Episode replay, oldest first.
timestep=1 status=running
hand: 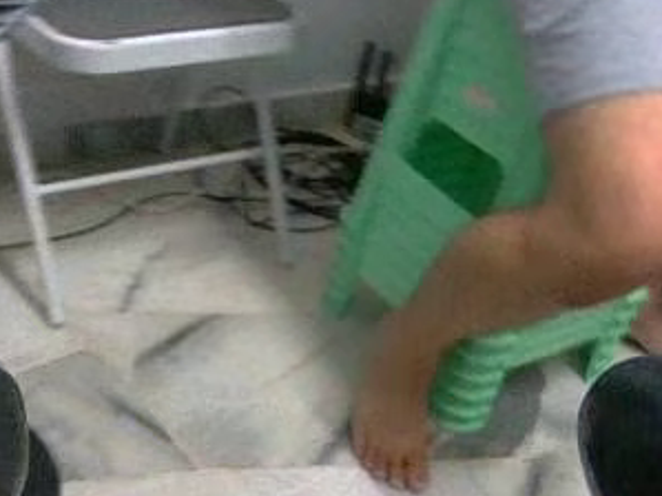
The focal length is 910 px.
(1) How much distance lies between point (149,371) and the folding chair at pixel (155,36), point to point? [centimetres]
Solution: Looks like 42.0 cm.
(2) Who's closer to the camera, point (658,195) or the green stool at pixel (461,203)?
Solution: It looks like point (658,195) is nearer.
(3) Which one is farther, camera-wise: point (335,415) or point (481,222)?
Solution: Farther: point (335,415)
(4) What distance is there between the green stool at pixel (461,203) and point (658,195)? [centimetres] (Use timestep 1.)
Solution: Somewhere around 36.0 cm.
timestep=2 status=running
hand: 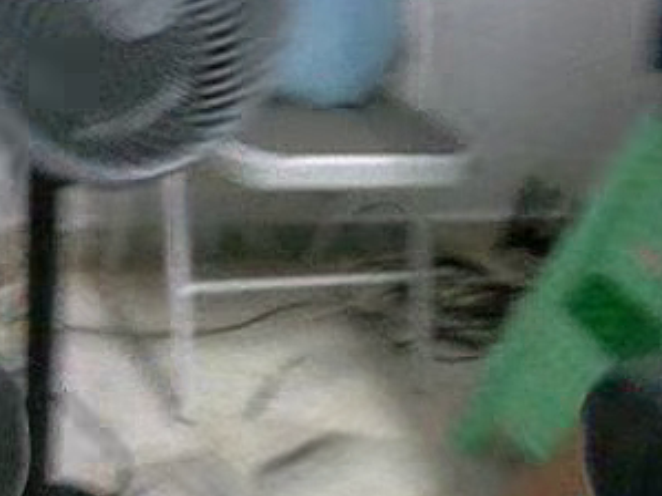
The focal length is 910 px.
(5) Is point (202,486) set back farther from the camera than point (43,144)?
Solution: Yes.
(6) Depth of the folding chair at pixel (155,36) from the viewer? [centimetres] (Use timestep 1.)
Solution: Somewhere near 109.8 cm.
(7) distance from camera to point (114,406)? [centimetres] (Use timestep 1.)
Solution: I'd estimate 109.7 cm.
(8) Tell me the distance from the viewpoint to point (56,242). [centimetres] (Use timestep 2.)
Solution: About 73.8 cm.
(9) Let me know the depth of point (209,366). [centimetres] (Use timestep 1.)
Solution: About 119.6 cm.
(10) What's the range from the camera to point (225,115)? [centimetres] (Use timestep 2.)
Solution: Around 63.5 cm.
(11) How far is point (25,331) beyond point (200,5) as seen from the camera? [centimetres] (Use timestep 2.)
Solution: About 17.4 cm further away.
